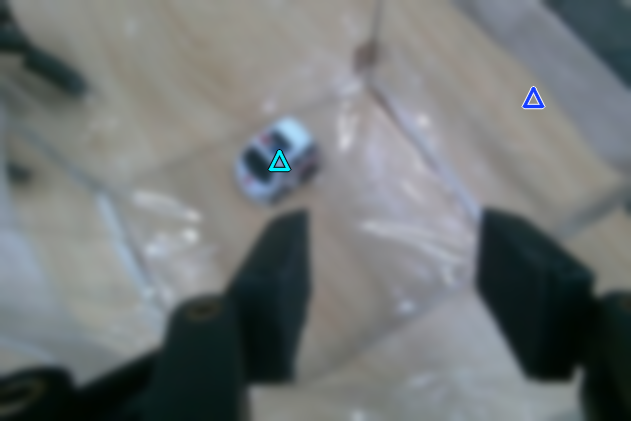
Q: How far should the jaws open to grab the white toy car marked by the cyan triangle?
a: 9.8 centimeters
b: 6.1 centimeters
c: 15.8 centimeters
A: b
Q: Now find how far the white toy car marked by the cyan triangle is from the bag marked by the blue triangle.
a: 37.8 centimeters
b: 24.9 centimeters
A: b
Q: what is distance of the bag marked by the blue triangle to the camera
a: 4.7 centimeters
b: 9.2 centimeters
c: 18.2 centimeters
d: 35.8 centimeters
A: d
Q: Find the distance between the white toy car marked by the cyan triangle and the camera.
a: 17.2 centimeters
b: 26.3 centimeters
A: b
